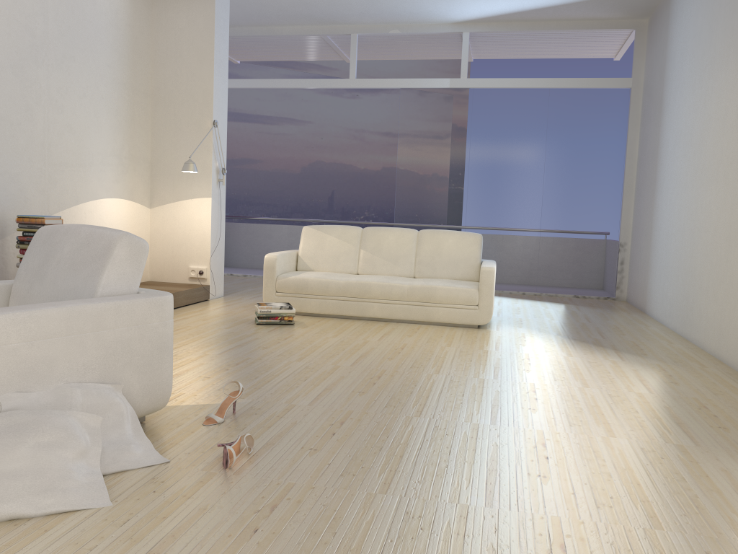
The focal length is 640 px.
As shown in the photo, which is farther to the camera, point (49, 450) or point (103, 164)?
point (103, 164)

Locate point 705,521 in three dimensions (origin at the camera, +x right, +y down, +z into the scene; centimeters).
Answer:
(110, 80, 209)

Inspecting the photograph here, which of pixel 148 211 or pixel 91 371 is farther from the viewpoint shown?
pixel 148 211

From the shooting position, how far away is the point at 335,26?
8886mm

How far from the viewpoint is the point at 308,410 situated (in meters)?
3.10

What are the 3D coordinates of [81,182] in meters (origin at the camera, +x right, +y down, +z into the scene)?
(-2.58, -0.85, 5.74)

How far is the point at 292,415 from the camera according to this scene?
119 inches

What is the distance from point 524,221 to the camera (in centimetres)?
861

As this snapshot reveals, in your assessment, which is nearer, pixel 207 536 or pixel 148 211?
pixel 207 536

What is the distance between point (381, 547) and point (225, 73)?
19.9 feet

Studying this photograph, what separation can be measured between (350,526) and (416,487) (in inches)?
15.1

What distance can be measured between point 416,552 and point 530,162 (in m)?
7.38

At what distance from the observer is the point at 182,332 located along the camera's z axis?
4.97 m

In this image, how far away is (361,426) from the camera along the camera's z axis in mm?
2899

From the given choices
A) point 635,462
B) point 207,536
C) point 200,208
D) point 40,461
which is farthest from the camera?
point 200,208

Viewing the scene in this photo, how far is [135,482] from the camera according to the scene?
7.25 feet

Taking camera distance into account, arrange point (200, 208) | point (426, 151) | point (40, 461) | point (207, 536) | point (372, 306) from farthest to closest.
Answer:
point (426, 151)
point (200, 208)
point (372, 306)
point (40, 461)
point (207, 536)

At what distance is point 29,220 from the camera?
185 inches

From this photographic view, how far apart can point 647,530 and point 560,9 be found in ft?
23.7

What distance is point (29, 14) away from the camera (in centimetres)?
501

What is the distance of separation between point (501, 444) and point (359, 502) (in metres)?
0.86

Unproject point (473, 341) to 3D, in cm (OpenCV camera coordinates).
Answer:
(83, 51, 509)

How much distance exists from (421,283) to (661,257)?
8.89 ft
